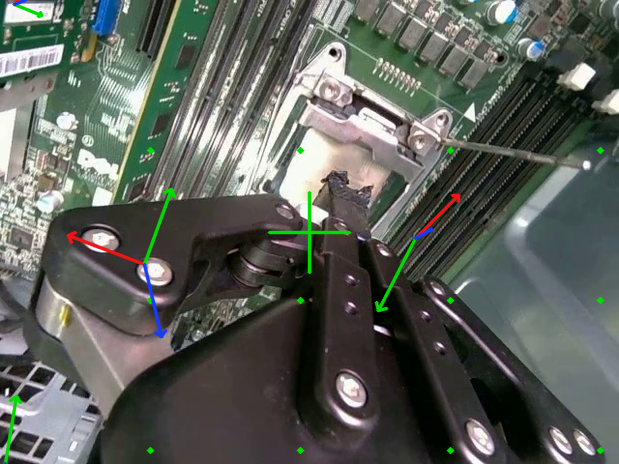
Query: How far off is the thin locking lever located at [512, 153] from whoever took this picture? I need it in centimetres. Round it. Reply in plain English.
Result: About 13 centimetres.
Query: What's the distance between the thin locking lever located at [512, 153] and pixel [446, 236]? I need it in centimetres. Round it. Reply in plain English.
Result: Estimated: 8 centimetres.
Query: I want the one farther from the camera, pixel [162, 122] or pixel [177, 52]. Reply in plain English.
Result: Pixel [162, 122] is deeper.
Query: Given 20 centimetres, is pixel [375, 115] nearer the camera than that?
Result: yes
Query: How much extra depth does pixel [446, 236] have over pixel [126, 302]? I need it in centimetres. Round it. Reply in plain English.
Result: 14 centimetres farther.
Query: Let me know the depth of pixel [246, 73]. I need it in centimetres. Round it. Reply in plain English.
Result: 16 centimetres from the camera.
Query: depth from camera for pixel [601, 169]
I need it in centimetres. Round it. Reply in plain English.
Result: The camera is 17 centimetres from pixel [601, 169].
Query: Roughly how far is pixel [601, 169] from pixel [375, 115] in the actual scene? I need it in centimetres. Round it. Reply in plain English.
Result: About 10 centimetres apart.
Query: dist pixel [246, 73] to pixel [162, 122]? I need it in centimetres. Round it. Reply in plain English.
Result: Close to 4 centimetres.
